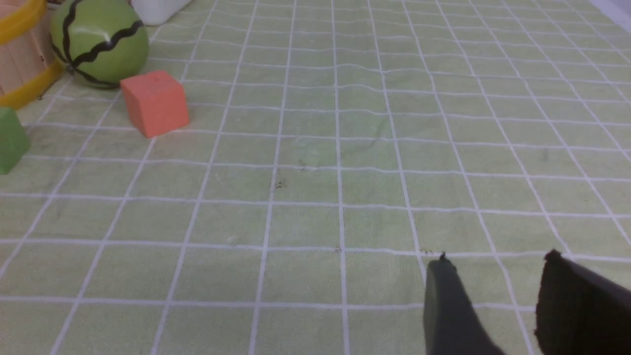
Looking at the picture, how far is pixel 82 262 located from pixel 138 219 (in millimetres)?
43

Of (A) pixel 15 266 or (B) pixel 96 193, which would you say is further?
(B) pixel 96 193

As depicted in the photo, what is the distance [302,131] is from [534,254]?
20.3cm

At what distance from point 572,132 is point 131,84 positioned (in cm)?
37.0

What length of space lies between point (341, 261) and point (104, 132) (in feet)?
0.742

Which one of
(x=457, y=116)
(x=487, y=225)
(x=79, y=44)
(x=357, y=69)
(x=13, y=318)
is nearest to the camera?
(x=13, y=318)

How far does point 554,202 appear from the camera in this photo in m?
0.326

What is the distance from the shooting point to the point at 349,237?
294mm

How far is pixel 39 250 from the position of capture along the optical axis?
0.890 feet

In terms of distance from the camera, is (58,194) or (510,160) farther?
(510,160)

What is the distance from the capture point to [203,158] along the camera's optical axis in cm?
34.9

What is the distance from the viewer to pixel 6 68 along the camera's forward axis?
1.129 feet

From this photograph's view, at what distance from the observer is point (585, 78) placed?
466mm

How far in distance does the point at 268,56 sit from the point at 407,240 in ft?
0.953

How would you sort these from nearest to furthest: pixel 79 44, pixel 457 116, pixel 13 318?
pixel 13 318 < pixel 79 44 < pixel 457 116

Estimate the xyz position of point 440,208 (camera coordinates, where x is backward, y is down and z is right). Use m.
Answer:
(-0.319, 0.017, 0.083)

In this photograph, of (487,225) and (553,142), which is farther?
(553,142)

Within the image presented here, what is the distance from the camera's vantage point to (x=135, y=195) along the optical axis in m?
0.312

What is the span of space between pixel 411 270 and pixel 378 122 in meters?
0.168

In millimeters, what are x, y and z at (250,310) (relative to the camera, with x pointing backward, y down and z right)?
(-249, 70, -41)

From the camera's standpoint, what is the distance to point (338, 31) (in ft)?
1.819

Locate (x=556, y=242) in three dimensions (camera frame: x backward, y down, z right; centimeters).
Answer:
(-29.6, 3.8, 15.3)

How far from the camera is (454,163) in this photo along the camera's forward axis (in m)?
0.360
